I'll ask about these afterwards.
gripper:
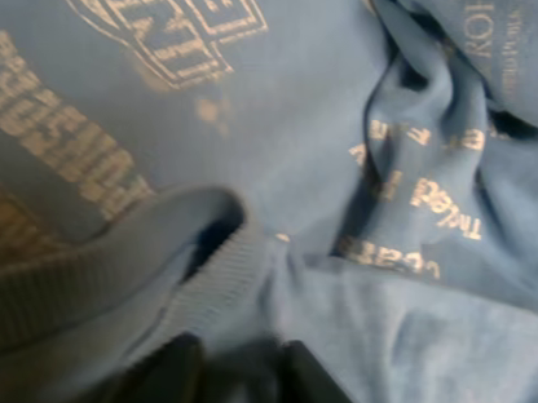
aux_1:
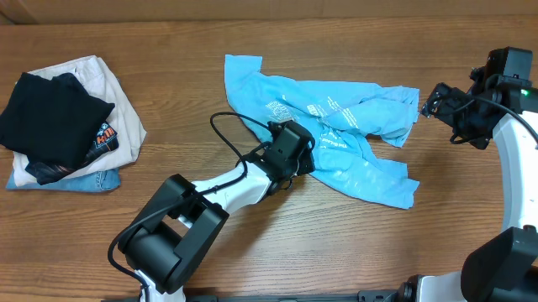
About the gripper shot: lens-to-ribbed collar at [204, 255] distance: 4.1 in.
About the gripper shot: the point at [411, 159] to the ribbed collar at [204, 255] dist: 2.8 in.
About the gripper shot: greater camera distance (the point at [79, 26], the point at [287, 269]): The point at [287, 269].
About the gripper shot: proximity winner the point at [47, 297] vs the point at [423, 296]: The point at [47, 297].
